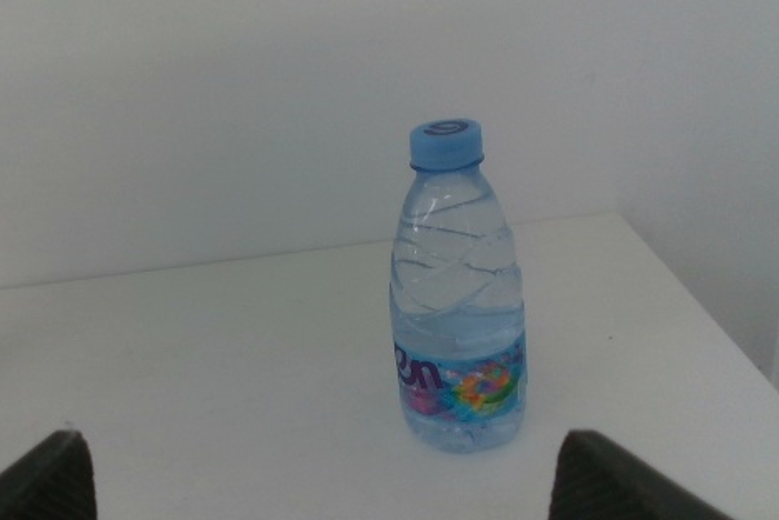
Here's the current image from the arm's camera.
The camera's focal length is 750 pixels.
the bottle sideways correction (centimetres; use signs: + is right) = 6.8
the bottle along-axis distance ahead of gripper (centimetres) = 21.1
